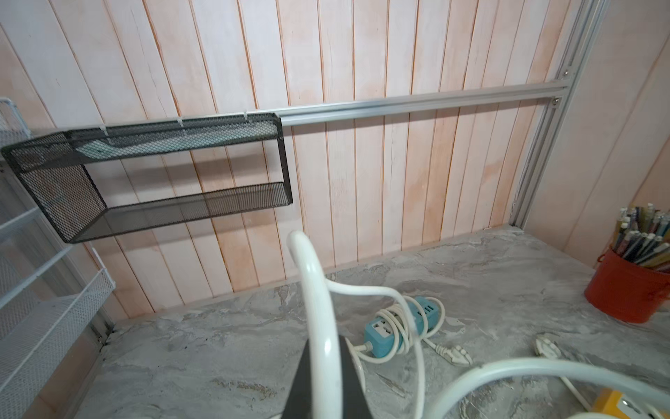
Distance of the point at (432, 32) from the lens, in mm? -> 491 mm
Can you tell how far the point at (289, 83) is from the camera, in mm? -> 448 mm
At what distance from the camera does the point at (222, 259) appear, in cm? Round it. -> 55 cm
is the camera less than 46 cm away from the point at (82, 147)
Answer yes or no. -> yes
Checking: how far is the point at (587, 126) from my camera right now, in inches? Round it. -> 23 in
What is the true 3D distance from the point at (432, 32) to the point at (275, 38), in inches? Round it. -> 13 in
